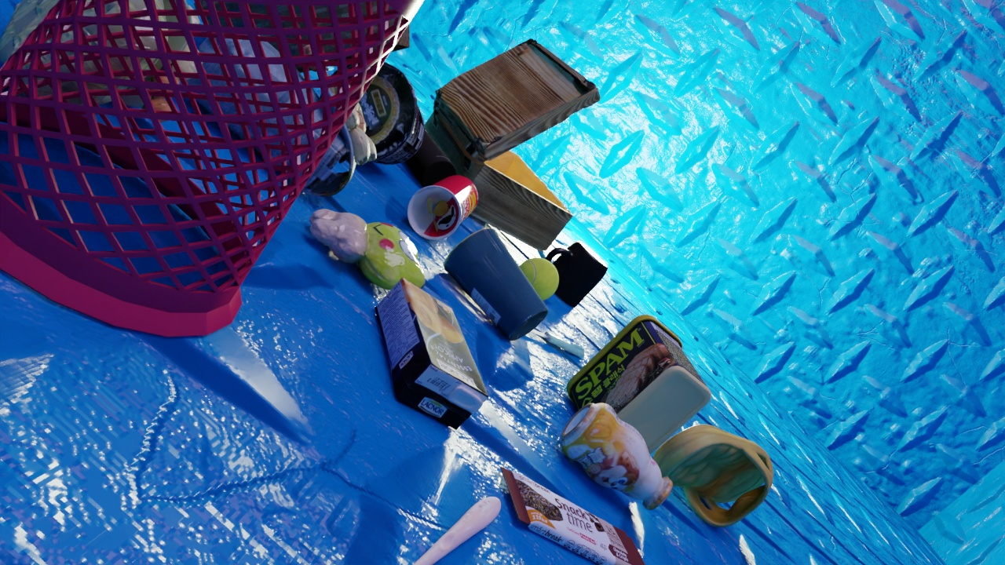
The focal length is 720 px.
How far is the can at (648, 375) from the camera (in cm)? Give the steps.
Edges: (574, 407), (662, 323)
Physical size ≈ 13.3 cm
Apparent size = sqrt((662 - 574)^2 + (407 - 323)^2) = 122 px
Depth = focal length * physical size / apparent size = 720 * 13.3 / 122 = 78.5 cm
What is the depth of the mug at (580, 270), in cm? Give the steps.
Edges: (594, 253), (555, 294)
Physical size ≈ 10.2 cm
Apparent size = sqrt((594 - 555)^2 + (294 - 253)^2) = 57 px
Depth = focal length * physical size / apparent size = 720 * 10.2 / 57 = 128.8 cm
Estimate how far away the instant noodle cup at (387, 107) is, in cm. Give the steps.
Edges: (382, 65), (402, 162)
Physical size ≈ 13.8 cm
Apparent size = sqrt((402 - 382)^2 + (162 - 65)^2) = 99 px
Depth = focal length * physical size / apparent size = 720 * 13.8 / 99 = 100.4 cm
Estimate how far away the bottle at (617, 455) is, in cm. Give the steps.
Edges: (572, 417), (664, 499)
Physical size ≈ 11.6 cm
Apparent size = sqrt((664 - 572)^2 + (499 - 417)^2) = 123 px
Depth = focal length * physical size / apparent size = 720 * 11.6 / 123 = 67.9 cm
